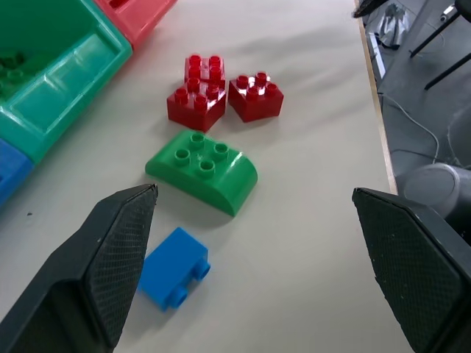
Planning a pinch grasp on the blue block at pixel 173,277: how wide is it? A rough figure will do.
approx. 0.02 metres

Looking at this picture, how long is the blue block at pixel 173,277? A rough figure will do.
approx. 0.03 metres

